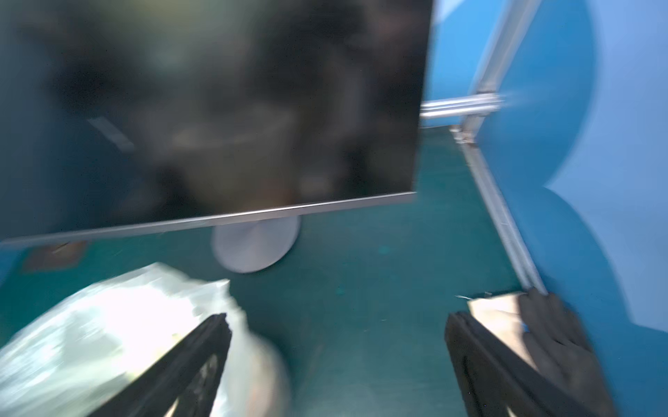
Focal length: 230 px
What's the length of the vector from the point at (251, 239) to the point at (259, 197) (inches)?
10.0 in.
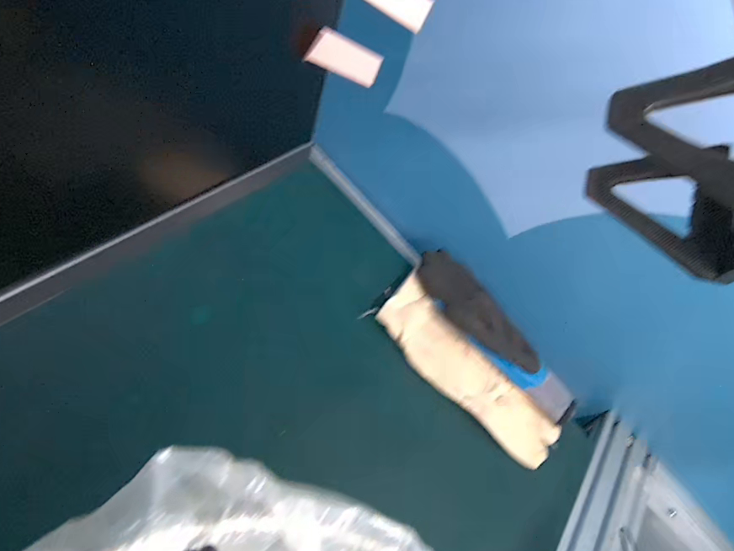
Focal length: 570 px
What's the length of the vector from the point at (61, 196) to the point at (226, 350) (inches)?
11.2 in.
